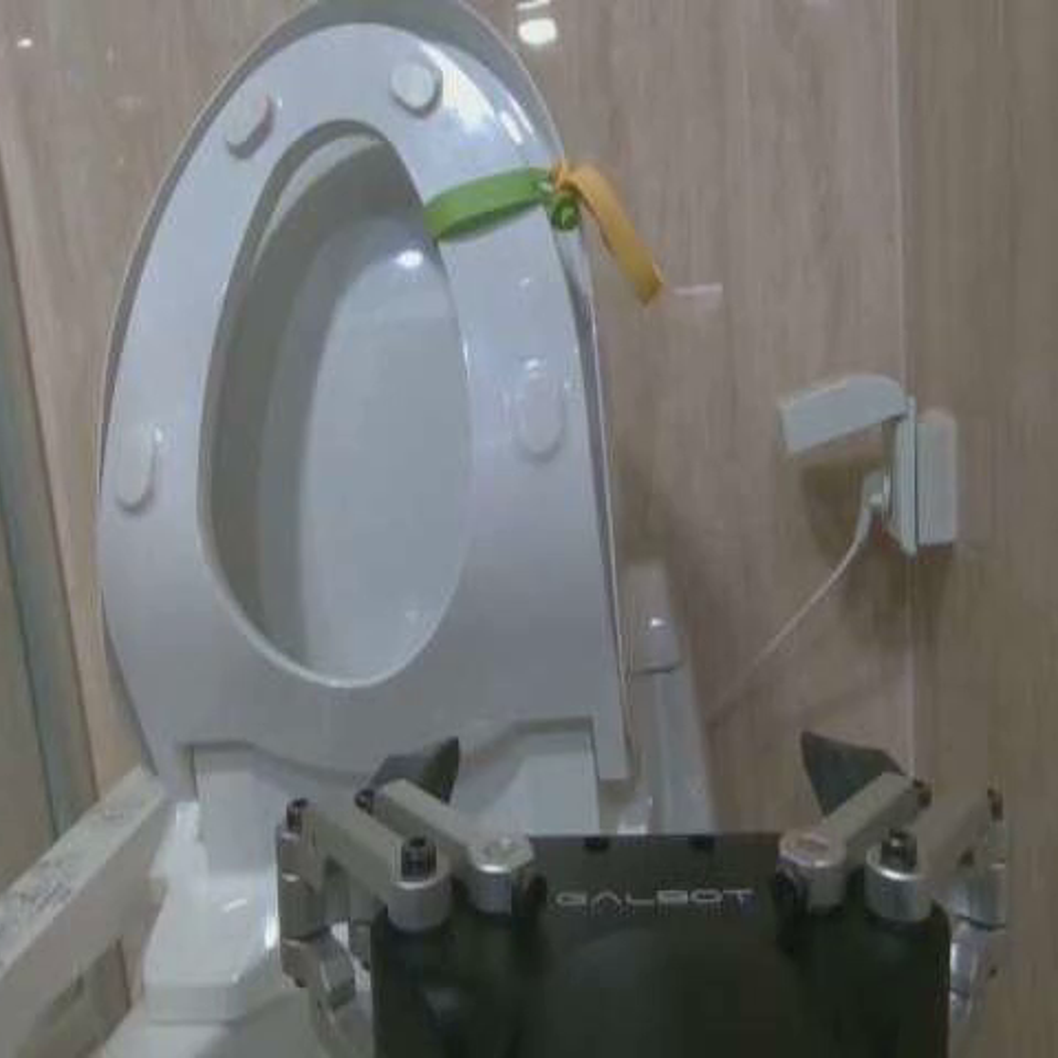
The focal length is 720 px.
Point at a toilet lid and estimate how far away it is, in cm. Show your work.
Pixel: (358, 567)
Opposite edges: (106, 416), (596, 380)
Span in pixels = √((596 - 106)² + (416 - 380)²) = 491 px
Real span ≈ 35.6 cm
Depth = focal length · real span / span in pixels = 720 · 35.6 / 491 = 52.2 cm
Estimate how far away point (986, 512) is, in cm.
60.3
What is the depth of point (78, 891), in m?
0.52
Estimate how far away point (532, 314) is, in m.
0.47
